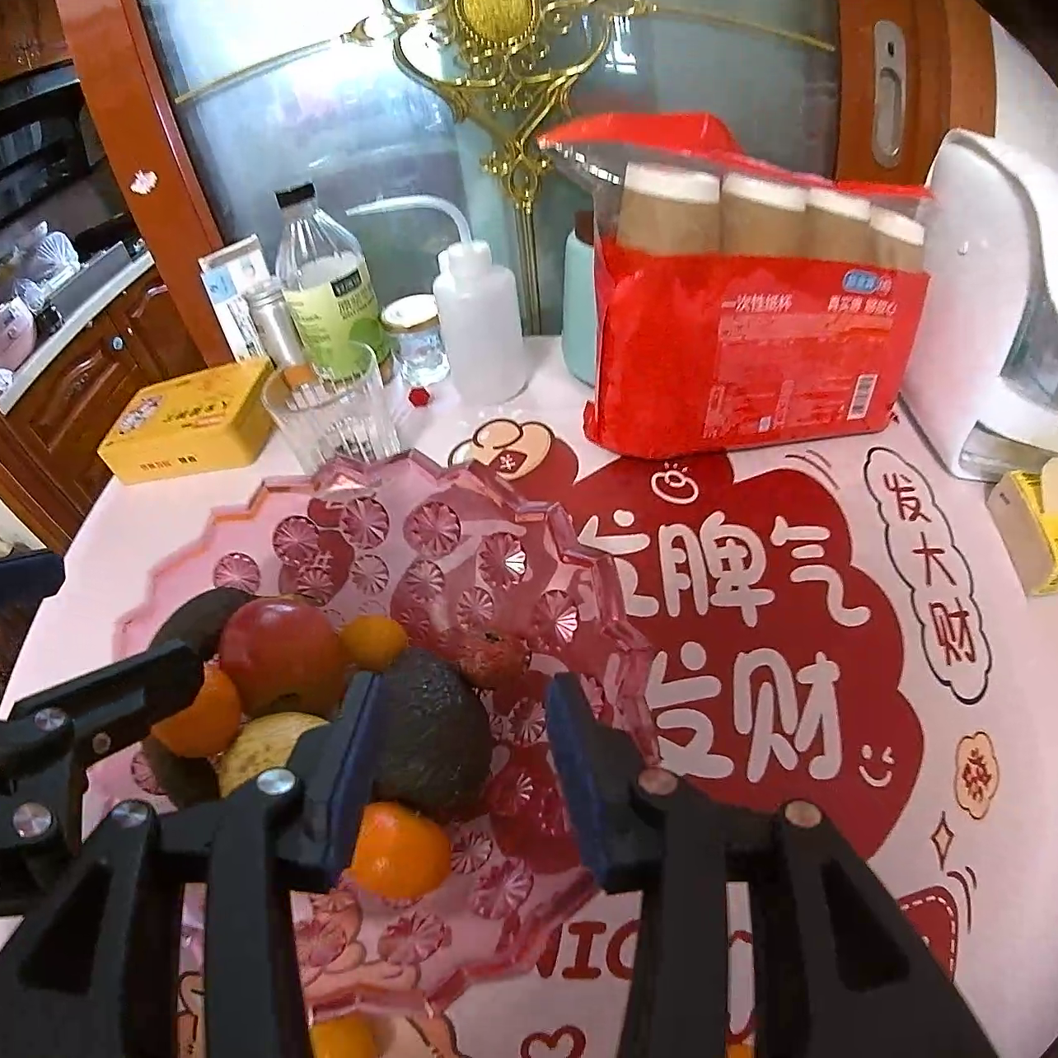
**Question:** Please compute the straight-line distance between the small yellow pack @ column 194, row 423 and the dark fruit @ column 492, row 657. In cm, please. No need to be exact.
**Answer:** I get 33 centimeters.

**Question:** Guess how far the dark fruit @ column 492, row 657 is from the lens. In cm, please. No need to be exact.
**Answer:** The dark fruit @ column 492, row 657 sits about 22 centimeters away.

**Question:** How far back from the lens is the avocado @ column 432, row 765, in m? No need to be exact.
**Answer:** It's about 0.19 meters away.

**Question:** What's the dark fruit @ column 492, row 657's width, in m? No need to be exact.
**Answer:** Probably around 0.03 meters.

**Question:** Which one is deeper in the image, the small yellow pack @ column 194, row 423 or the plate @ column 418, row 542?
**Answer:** The small yellow pack lies farther out.

